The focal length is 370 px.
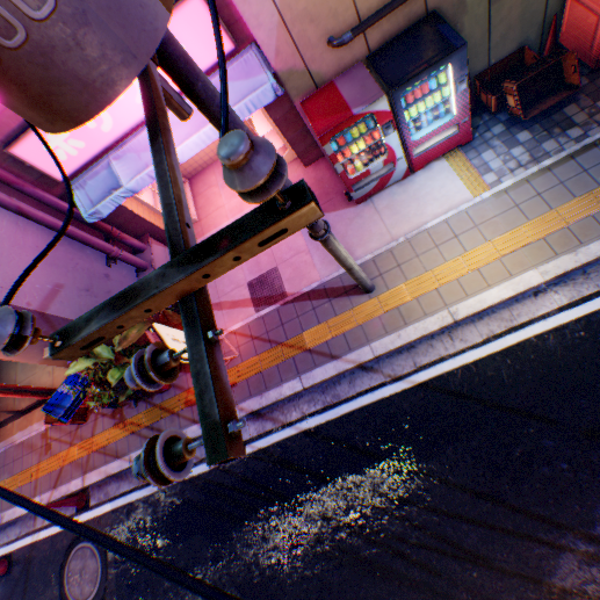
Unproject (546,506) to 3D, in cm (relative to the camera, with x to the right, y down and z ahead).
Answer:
(316, 264, 506)

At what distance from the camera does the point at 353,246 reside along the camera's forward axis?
7.01 m

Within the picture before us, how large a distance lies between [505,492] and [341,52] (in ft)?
21.8

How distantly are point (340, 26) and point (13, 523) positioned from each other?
1238 centimetres

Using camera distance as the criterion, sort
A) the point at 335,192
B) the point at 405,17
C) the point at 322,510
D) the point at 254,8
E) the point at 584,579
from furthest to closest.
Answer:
the point at 335,192 → the point at 322,510 → the point at 405,17 → the point at 584,579 → the point at 254,8

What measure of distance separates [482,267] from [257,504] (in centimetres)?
549

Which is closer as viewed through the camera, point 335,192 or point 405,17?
point 405,17

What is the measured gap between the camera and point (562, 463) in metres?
5.11

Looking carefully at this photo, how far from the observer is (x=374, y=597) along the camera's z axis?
558 centimetres

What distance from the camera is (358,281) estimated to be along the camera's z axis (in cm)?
604

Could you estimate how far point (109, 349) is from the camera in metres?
6.51

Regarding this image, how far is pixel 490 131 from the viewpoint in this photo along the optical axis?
6528mm

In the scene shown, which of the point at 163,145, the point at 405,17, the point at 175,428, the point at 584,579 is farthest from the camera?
the point at 405,17

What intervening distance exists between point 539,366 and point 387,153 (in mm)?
4053

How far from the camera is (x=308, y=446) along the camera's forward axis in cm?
656

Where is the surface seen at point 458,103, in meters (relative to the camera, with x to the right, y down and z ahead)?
(2.48, -3.08, 5.70)

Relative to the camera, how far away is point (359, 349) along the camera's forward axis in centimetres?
642

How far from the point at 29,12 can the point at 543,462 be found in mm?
6519

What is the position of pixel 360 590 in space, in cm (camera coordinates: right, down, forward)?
(86, 417, 568)

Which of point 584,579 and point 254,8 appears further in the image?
point 584,579

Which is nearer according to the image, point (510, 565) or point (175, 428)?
point (175, 428)

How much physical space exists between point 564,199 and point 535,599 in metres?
5.41

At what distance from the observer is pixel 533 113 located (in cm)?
609
